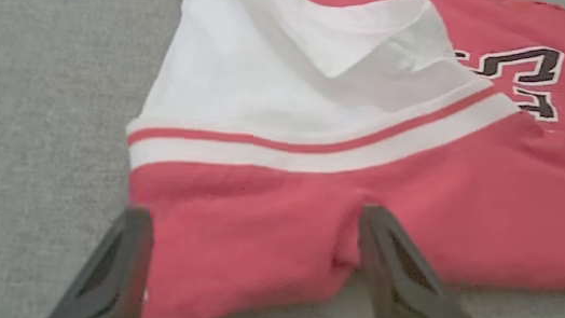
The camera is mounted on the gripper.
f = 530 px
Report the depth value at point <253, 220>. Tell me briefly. Roughly 149 mm.
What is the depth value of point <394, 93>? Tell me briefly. Point <394, 93> sits about 203 mm away.
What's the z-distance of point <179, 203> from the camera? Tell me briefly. Roughly 151 mm.
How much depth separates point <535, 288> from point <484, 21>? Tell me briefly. by 125 mm
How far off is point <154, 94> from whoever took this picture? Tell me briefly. 174 mm, roughly.
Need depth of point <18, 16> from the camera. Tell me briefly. 219 mm.
